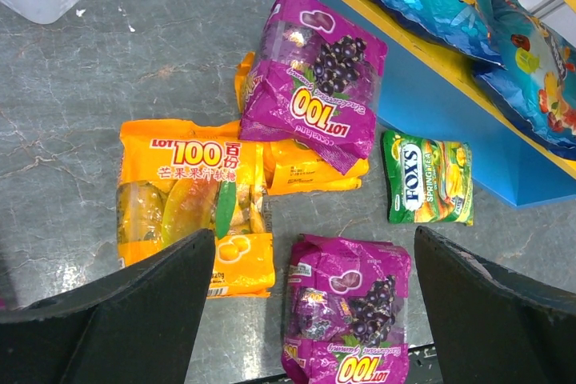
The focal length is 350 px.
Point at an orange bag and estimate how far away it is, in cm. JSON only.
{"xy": [193, 172], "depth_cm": 30.2}
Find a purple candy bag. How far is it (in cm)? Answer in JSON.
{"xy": [346, 347], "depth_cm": 33.5}
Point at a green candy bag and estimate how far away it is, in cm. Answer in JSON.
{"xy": [428, 164], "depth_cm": 50.9}
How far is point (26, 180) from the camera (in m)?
0.30
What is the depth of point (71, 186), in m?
0.32
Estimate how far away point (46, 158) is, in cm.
31.4
